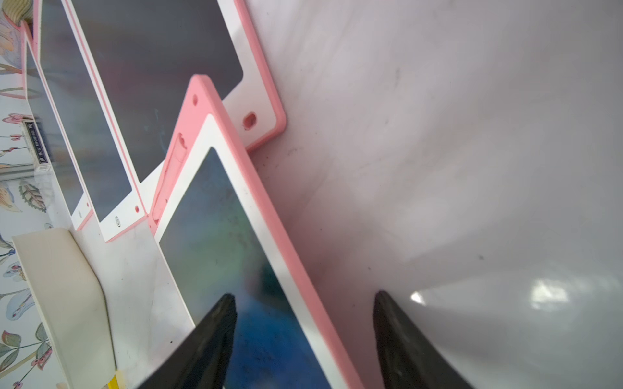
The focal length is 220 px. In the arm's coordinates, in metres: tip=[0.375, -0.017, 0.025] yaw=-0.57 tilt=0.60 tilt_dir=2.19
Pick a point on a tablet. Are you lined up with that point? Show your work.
Tablet: at (146, 47)
Going straight down, the gripper lands at: (323, 287)
Error right in the image ≈ -0.136 m
Error up in the image ≈ 0.120 m
Image right, in the arm's axes = (cos(yaw), sin(yaw)) = (cos(-0.57), sin(-0.57)) = (0.842, -0.540)
Image up, in the arm's axes = (-sin(yaw), cos(yaw)) = (0.540, 0.842)
Move = error right × image right + error up × image up = -0.136 × (0.842, -0.540) + 0.120 × (0.540, 0.842) = (-0.050, 0.174) m
New position = tip + move = (0.375, -0.017) + (-0.050, 0.174) = (0.325, 0.157) m
Distance to move = √((-0.050)² + 0.174²) = 0.181 m
Lined up (within 0.02 m)? 0.181 ≥ 0.02, so no
